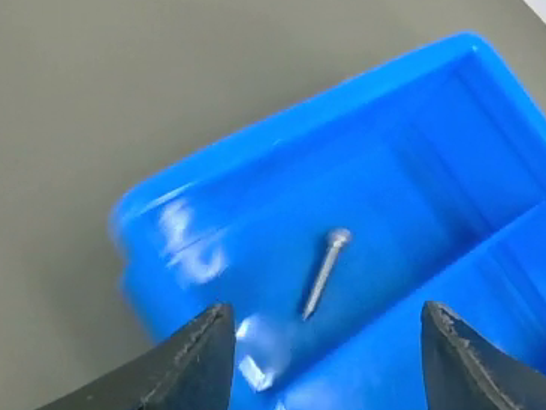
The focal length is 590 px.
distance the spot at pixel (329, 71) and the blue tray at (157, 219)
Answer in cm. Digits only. 18.1
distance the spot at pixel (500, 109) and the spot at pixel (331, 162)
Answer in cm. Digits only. 8.8
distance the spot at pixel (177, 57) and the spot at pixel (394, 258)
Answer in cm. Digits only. 16.2
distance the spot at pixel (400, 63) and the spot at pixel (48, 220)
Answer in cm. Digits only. 17.7
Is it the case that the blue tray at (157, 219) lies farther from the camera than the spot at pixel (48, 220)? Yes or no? no
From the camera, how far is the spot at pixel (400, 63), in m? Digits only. 0.263
